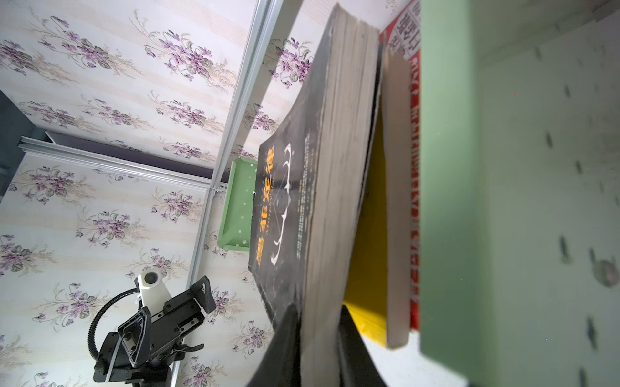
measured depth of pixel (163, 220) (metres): 0.84
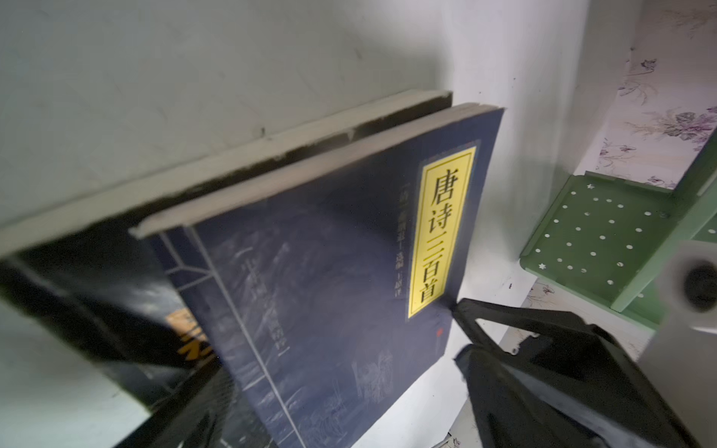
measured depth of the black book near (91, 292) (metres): 0.06
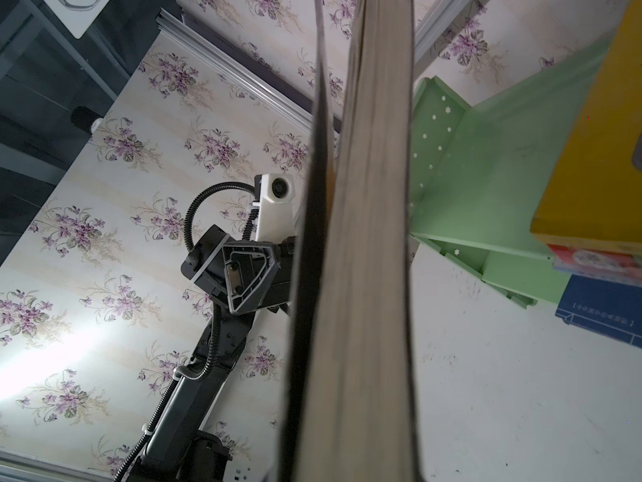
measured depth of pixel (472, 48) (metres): 0.47
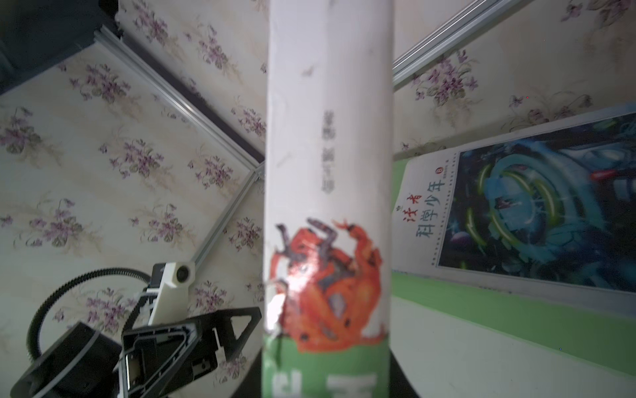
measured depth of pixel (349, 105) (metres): 0.06
